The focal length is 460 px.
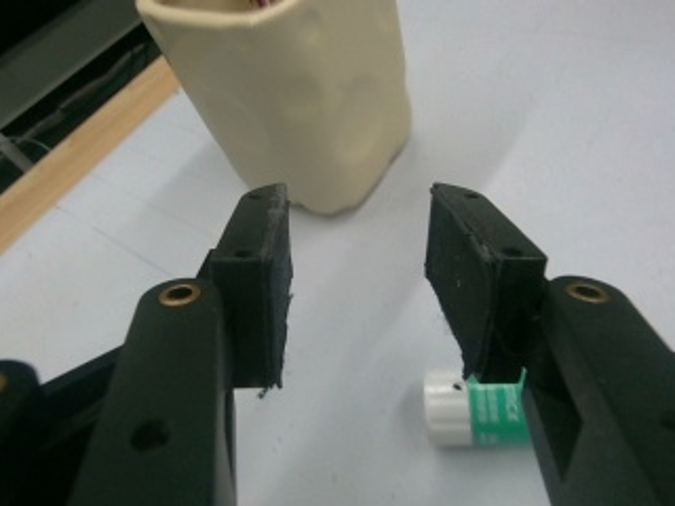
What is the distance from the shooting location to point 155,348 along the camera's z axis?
6.6 centimetres

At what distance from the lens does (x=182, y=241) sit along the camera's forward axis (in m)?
0.253

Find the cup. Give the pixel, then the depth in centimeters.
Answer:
(300, 95), 17.0 centimeters

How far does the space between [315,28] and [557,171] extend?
0.435 feet

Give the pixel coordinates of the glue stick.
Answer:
(473, 412)

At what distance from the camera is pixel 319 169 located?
0.201 meters

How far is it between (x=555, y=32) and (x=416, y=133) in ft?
0.367

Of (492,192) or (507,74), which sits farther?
(507,74)

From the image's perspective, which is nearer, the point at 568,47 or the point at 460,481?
the point at 460,481

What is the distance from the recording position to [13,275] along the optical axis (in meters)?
0.273

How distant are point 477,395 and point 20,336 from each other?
23.6cm

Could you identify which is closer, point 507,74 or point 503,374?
point 503,374

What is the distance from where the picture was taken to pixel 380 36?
0.187m

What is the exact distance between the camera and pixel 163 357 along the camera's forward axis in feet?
0.213

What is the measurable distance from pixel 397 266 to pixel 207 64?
115 millimetres

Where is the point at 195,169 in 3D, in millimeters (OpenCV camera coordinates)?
(-89, -52, 287)

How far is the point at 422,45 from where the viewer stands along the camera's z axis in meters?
0.300

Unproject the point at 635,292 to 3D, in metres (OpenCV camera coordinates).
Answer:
(0.115, 0.015, 0.175)

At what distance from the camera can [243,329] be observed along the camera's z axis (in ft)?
0.280
